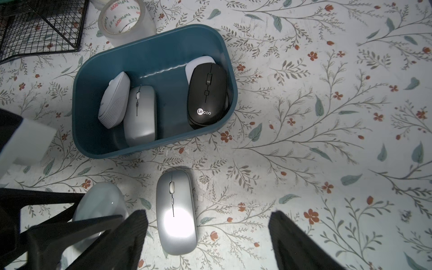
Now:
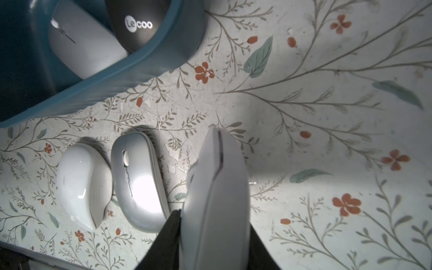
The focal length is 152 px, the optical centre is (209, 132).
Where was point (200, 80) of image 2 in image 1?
[223, 140]
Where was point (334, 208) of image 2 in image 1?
[305, 219]
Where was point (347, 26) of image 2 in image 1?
[294, 123]
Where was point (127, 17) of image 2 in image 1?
[199, 108]
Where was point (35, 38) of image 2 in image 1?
hidden
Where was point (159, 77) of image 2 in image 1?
[198, 137]
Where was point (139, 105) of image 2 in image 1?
[180, 152]
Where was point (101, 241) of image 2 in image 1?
out of view
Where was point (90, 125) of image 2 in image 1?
[136, 165]
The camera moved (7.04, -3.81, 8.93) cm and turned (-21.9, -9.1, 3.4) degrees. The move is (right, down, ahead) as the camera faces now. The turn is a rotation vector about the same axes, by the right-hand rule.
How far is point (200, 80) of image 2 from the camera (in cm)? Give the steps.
Match in image 1: (223, 140)
Lens distortion: small
Without the rotation = (223, 140) rotated by (21.9, 9.1, -3.4) degrees = (248, 78)
Shift in x = 248 - 200 = 48 px
Pixels from centre = 248 - 209 = 39 px
Depth = (focal length * move right - pixels from centre * move ahead) / shift = (152 * 7.04 - 39 * 8.93) / 48 = (1070.08 - 348.27) / 48 = 721.81 / 48 = 15.0 cm
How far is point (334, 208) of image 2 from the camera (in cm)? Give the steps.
Match in image 1: (305, 219)
Lens distortion: small, but non-square pixels can throw off triangulation
Depth ≈ 13.0 cm
